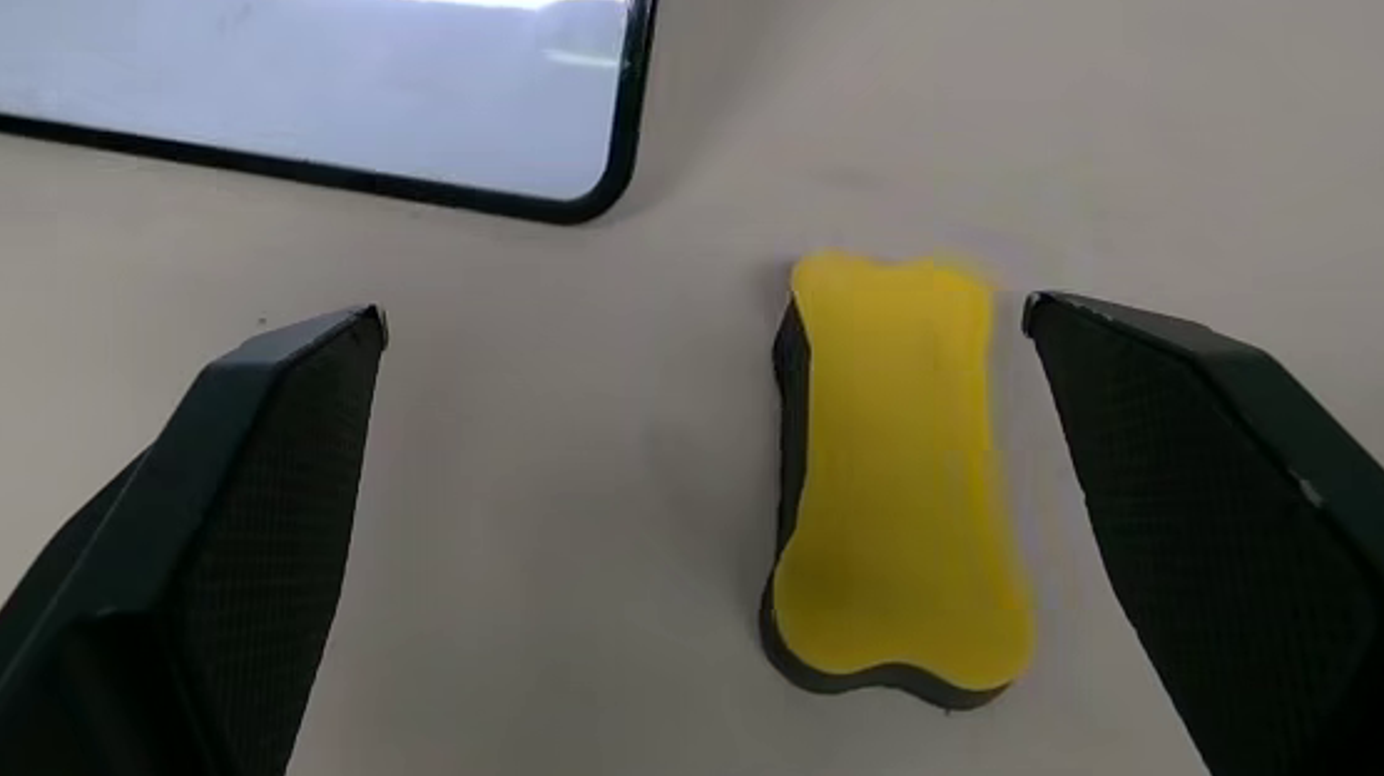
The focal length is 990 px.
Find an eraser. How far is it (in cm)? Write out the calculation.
Pixel: (894, 478)
Opposite edges: (893, 686), (917, 262)
Size in pixels = √((917 - 893)² + (686 - 262)²) = 425 px
True size ≈ 6.6 cm
Depth = focal length × true size / size in pixels = 990 × 6.6 / 425 = 15.4 cm
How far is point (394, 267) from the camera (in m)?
0.18
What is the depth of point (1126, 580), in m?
0.09
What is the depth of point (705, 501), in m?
0.16
